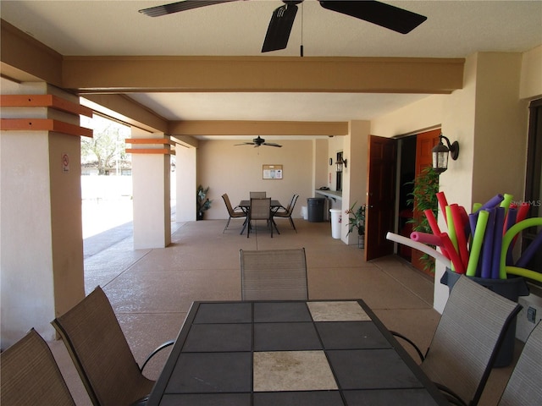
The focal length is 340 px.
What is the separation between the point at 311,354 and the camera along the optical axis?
1.32 metres

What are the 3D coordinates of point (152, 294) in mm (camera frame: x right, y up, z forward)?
(-1359, -1049, 3852)

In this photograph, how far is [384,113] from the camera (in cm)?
552

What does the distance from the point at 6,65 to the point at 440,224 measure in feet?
12.4

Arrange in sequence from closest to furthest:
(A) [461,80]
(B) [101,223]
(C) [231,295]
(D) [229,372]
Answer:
(D) [229,372], (A) [461,80], (C) [231,295], (B) [101,223]

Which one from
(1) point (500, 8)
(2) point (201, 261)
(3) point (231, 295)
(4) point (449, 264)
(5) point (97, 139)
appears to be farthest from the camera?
(5) point (97, 139)

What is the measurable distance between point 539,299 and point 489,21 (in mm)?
2062

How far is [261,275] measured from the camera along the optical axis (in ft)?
7.36

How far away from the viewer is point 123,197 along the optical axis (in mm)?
17844

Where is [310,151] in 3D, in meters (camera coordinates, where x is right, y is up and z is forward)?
(1.19, 1.54, 10.16)

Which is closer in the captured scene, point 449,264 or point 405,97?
point 449,264

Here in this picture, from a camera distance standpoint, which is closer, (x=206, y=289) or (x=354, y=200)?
(x=206, y=289)

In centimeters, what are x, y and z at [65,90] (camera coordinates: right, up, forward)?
(-179, 98, 294)

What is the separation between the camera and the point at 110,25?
90.7 inches

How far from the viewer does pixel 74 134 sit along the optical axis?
2.98 m

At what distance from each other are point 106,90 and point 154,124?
8.15 feet

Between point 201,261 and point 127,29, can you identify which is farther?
point 201,261

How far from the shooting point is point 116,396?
1.44 m

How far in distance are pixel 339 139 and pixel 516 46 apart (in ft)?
18.3

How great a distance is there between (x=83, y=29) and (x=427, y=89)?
279cm

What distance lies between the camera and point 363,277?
4.50 meters

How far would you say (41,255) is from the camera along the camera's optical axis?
2.75 metres

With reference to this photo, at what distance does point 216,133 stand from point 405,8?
482 centimetres
